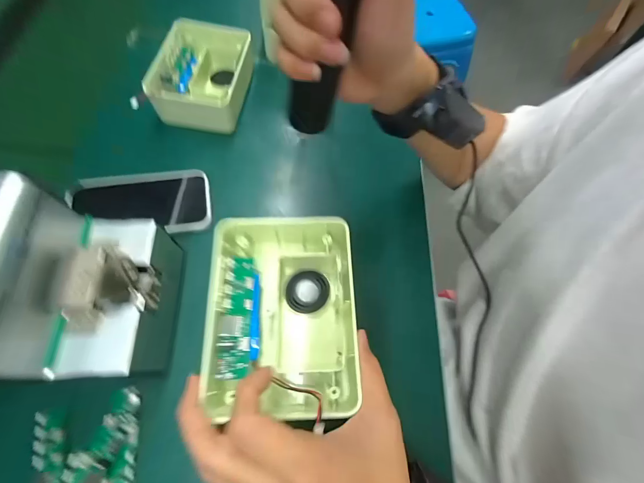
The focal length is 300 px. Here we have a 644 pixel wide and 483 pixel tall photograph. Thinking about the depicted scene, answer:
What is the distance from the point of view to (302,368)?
0.25 metres

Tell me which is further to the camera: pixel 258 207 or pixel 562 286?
pixel 258 207

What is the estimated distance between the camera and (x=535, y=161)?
251 millimetres

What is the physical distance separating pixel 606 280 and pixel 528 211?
8.4 centimetres

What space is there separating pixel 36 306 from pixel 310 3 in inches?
10.52

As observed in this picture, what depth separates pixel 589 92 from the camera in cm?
21.3

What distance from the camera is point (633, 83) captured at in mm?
183

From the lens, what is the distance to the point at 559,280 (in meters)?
0.22

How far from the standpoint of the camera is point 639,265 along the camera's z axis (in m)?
0.17

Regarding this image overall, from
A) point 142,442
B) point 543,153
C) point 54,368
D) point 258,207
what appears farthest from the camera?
point 258,207

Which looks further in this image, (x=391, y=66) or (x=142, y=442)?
(x=142, y=442)

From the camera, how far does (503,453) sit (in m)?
0.28

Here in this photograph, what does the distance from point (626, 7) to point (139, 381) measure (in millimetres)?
2170

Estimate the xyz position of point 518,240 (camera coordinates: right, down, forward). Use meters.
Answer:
(0.176, -0.001, 0.270)

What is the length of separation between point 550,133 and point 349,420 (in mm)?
262

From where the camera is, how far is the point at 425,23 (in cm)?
100.3

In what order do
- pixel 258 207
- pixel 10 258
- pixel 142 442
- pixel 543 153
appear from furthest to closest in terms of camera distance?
1. pixel 258 207
2. pixel 142 442
3. pixel 543 153
4. pixel 10 258

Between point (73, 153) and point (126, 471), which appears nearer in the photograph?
point (126, 471)

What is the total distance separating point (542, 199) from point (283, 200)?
26.9cm

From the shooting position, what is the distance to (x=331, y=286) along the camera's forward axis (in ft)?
0.87

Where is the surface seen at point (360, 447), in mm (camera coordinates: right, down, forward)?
(22, 120, 175)

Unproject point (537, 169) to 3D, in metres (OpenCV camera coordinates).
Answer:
(0.179, -0.060, 0.250)

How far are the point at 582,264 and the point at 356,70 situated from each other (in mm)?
202
